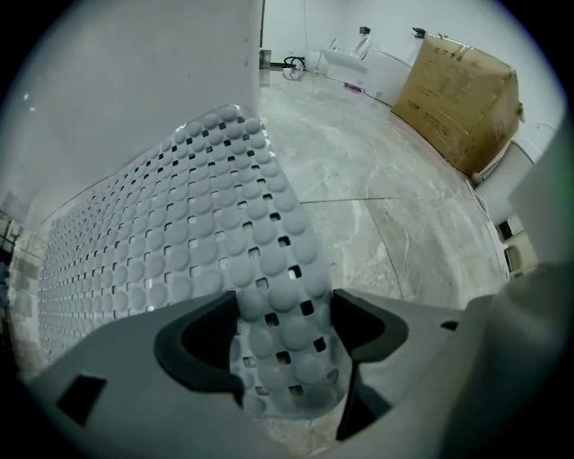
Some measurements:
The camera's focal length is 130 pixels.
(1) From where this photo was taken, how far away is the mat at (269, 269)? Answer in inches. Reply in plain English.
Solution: It's 3.6 in away.
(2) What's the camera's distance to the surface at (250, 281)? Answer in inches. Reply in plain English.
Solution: Around 3.5 in.
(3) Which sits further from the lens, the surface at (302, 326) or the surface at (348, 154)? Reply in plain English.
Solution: The surface at (348, 154).
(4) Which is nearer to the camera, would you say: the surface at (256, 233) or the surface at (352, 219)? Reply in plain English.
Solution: The surface at (256, 233), I think.
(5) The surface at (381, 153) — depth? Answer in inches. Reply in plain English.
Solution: Roughly 9.5 in from the viewpoint.
